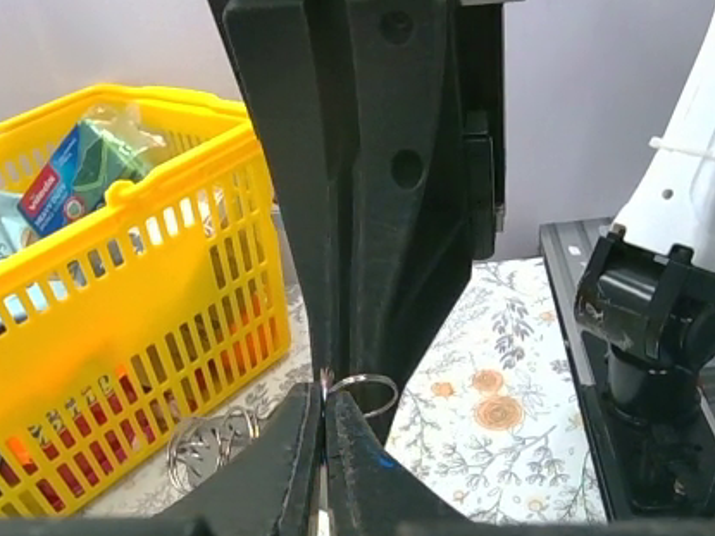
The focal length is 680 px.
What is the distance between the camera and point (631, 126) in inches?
28.21

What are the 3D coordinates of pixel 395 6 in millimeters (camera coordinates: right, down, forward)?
(8, -57, 151)

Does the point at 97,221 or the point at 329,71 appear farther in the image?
the point at 97,221

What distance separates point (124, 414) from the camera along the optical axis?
20.92 inches

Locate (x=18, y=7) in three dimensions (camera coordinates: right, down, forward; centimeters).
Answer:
(-34.4, -26.4, 68.7)

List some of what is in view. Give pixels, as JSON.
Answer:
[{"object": "keyring", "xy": [371, 388]}]

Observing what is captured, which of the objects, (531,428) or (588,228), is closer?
(531,428)

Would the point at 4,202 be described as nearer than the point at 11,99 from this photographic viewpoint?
Yes

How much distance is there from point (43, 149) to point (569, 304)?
0.56m

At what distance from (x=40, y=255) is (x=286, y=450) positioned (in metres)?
0.38

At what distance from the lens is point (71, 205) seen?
2.049ft

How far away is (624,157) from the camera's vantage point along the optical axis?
2.416 ft

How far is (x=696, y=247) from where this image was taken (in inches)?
16.71

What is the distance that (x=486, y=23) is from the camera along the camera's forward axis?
0.18m

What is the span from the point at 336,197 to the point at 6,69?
2.271 ft

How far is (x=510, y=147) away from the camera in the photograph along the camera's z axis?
2.426 feet

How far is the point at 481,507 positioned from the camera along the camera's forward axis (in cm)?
47.6

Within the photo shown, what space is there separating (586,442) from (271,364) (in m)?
0.30
